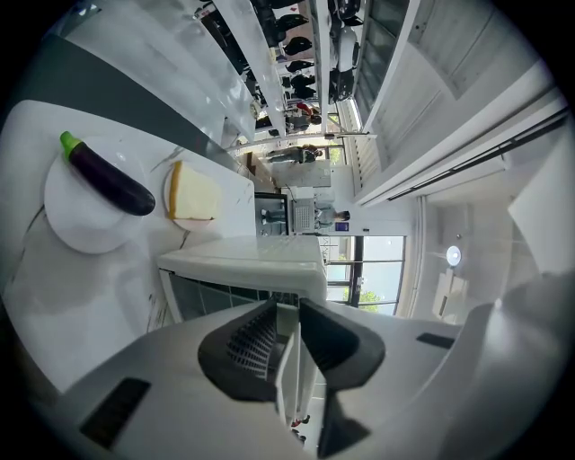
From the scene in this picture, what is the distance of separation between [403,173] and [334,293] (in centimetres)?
438.6

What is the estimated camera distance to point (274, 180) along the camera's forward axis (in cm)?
427.1

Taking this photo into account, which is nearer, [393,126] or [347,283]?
[393,126]

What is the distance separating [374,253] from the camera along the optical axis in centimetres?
438.0

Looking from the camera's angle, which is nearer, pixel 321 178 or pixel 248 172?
pixel 248 172

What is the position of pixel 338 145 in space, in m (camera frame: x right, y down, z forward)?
(1.995, -3.369, 4.394)

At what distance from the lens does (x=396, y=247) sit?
4.18m

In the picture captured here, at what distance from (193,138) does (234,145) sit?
1.946ft

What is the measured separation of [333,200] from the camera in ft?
14.25

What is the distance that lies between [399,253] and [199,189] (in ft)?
19.51

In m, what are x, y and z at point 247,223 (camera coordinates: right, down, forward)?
(-0.151, -0.047, 0.541)

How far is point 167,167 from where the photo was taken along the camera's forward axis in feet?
0.63

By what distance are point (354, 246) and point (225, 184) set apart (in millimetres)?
4931

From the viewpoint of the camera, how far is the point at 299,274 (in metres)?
0.12

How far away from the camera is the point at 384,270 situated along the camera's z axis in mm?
4303

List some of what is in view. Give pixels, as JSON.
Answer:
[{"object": "eggplant", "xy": [109, 175]}]

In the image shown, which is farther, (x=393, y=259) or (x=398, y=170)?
(x=393, y=259)

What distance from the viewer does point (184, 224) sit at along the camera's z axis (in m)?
0.23
